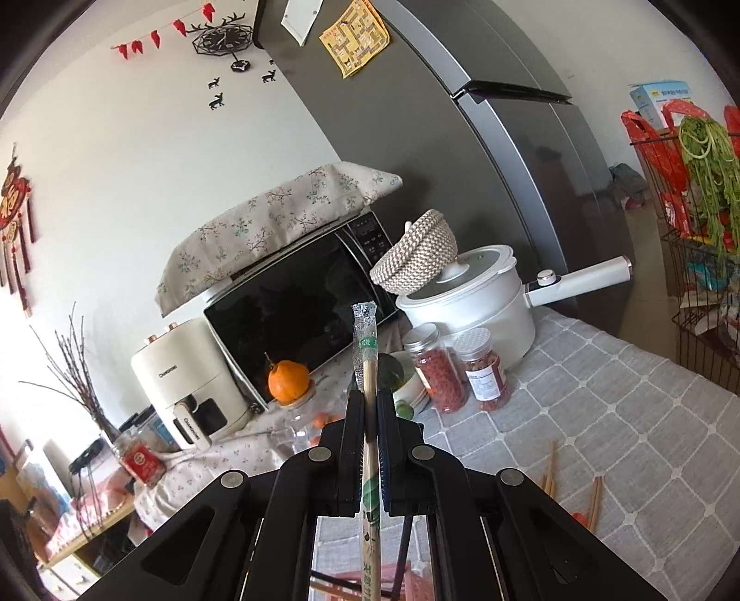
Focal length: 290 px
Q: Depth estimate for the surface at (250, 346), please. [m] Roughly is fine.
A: 0.54 m
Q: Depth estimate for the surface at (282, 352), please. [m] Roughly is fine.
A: 0.57 m
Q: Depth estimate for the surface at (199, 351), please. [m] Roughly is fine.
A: 0.56 m
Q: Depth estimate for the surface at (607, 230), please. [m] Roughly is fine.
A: 0.64 m
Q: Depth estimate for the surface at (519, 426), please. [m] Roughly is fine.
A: 0.34 m
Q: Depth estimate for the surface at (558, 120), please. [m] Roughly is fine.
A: 0.54 m
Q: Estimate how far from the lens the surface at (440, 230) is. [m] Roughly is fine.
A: 0.44 m
